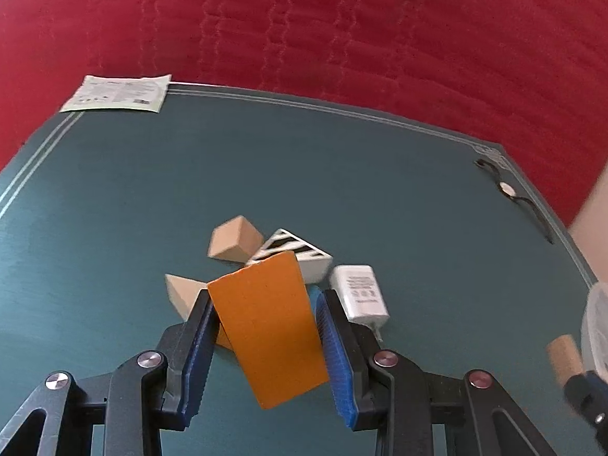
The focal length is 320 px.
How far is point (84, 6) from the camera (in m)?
0.373
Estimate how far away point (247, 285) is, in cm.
9.9
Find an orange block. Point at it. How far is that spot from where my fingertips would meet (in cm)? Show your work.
Where the fingertips would meet: at (271, 298), depth ~ 13.1 cm
Orange block: at (262, 303), depth ~ 10.0 cm
Ahead = object depth - fingertip depth = 10.0 - 13.1 = -3.1 cm
Right of the fingertips ~ -0.3 cm
Down from the fingertips ~ -0.6 cm
Distance = sqrt(ahead**2 + right**2 + down**2) = sqrt((-3.1)**2 + (-0.3)**2 + (-0.6)**2) = 3.2 cm
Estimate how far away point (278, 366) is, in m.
0.104
